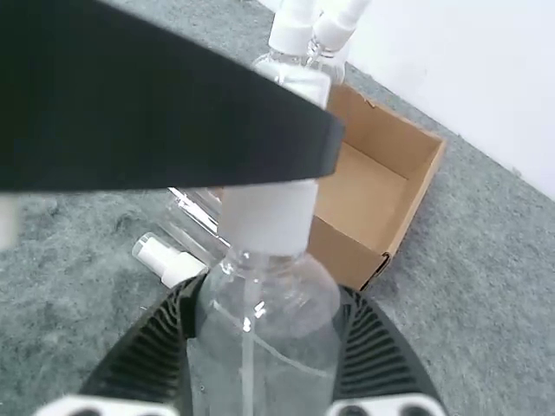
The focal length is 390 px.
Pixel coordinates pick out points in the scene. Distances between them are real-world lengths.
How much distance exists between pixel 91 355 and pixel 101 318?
0.066 ft

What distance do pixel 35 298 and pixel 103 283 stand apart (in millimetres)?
33

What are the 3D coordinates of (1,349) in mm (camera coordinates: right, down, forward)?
(-140, 69, 191)

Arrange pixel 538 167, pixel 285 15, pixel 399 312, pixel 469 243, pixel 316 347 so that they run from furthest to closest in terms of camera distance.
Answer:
pixel 538 167
pixel 469 243
pixel 399 312
pixel 285 15
pixel 316 347

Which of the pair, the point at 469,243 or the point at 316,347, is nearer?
the point at 316,347

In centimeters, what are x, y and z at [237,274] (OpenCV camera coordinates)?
(-1.3, 1.7, 10.2)

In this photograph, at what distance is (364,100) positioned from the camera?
337 mm

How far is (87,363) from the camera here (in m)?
0.197

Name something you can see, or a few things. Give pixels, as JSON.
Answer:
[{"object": "clear bottle", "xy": [261, 325]}]

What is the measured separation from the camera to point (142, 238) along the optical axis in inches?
9.88

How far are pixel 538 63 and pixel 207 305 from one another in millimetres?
410

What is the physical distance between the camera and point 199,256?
25.5cm

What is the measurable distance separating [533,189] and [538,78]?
0.379ft

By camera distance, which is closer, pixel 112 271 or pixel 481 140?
pixel 112 271

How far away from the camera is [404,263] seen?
303 millimetres

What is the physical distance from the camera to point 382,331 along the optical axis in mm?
96

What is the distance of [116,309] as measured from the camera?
218 mm

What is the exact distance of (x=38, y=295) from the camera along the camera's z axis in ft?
0.692
